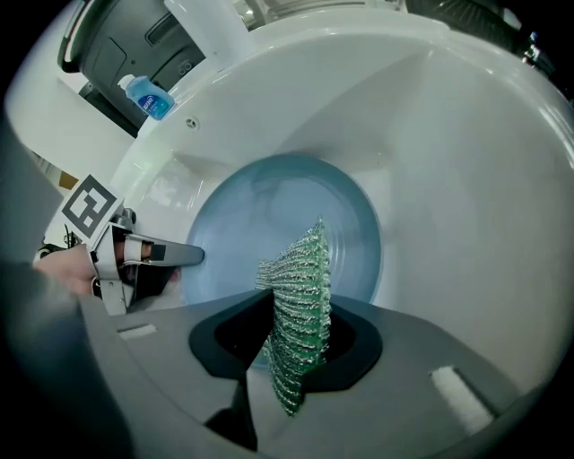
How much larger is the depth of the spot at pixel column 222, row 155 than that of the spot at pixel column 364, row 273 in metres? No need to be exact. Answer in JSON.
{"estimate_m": 0.08}

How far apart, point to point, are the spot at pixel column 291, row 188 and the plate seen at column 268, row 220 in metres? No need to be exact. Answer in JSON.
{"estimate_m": 0.05}

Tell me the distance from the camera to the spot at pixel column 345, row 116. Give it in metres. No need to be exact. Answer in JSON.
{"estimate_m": 0.11}

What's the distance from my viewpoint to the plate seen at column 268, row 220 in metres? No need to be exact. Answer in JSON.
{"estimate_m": 0.18}

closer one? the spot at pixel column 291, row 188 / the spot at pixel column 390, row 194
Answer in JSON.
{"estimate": "spot at pixel column 390, row 194"}

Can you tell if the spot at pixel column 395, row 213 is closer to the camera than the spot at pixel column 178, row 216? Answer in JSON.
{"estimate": true}

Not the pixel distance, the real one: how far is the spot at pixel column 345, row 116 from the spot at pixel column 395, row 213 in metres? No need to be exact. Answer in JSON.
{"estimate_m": 0.11}

